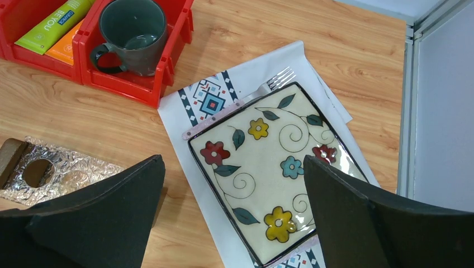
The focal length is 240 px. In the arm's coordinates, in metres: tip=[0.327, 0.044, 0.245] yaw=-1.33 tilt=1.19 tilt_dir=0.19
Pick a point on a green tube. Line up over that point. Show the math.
Green tube: at (43, 36)
Going straight down, the gripper lands at: (215, 189)
Gap right in the image: about -0.268 m
Gap up in the image: about 0.223 m
Image right, in the arm's axes = (cos(yaw), sin(yaw)) = (cos(-1.33), sin(-1.33)) = (0.238, -0.971)
Image up, in the arm's axes = (-sin(yaw), cos(yaw)) = (0.971, 0.238)
Move = gap right * image right + gap up * image up = -0.268 * (0.238, -0.971) + 0.223 * (0.971, 0.238) = (0.153, 0.313) m
New position = tip + move = (0.327, 0.044) + (0.153, 0.313) = (0.480, 0.357) m
Distance to move = sqrt(0.153^2 + 0.313^2) = 0.348 m
Lined up before the move (within 0.02 m)? 0.348 >= 0.02, so no
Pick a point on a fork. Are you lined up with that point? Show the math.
Fork: at (283, 77)
Going straight down, the gripper lands at: (215, 189)
Gap right in the image: about 0.112 m
Gap up in the image: about 0.189 m
Image right, in the arm's axes = (cos(yaw), sin(yaw)) = (cos(-1.33), sin(-1.33)) = (0.238, -0.971)
Image up, in the arm's axes = (-sin(yaw), cos(yaw)) = (0.971, 0.238)
Move = gap right * image right + gap up * image up = 0.112 * (0.238, -0.971) + 0.189 * (0.971, 0.238) = (0.210, -0.064) m
New position = tip + move = (0.327, 0.044) + (0.210, -0.064) = (0.537, -0.020) m
Distance to move = sqrt(0.210^2 + (-0.064)^2) = 0.220 m
Lined up (within 0.02 m)? 0.220 >= 0.02, so no
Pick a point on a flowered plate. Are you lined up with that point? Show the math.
Flowered plate: at (249, 151)
Going straight down, the gripper lands at: (215, 189)
Gap right in the image: about 0.052 m
Gap up in the image: about 0.059 m
Image right, in the arm's axes = (cos(yaw), sin(yaw)) = (cos(-1.33), sin(-1.33)) = (0.238, -0.971)
Image up, in the arm's axes = (-sin(yaw), cos(yaw)) = (0.971, 0.238)
Move = gap right * image right + gap up * image up = 0.052 * (0.238, -0.971) + 0.059 * (0.971, 0.238) = (0.070, -0.036) m
New position = tip + move = (0.327, 0.044) + (0.070, -0.036) = (0.397, 0.008) m
Distance to move = sqrt(0.070^2 + (-0.036)^2) = 0.079 m
Lined up (within 0.02 m)? 0.079 >= 0.02, so no
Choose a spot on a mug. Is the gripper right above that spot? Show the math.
Mug: at (132, 20)
Going straight down, the gripper lands at: (215, 189)
Gap right in the image: about -0.133 m
Gap up in the image: about 0.246 m
Image right, in the arm's axes = (cos(yaw), sin(yaw)) = (cos(-1.33), sin(-1.33)) = (0.238, -0.971)
Image up, in the arm's axes = (-sin(yaw), cos(yaw)) = (0.971, 0.238)
Move = gap right * image right + gap up * image up = -0.133 * (0.238, -0.971) + 0.246 * (0.971, 0.238) = (0.207, 0.188) m
New position = tip + move = (0.327, 0.044) + (0.207, 0.188) = (0.534, 0.232) m
Distance to move = sqrt(0.207^2 + 0.188^2) = 0.280 m
Lined up (within 0.02 m)? 0.280 >= 0.02, so no
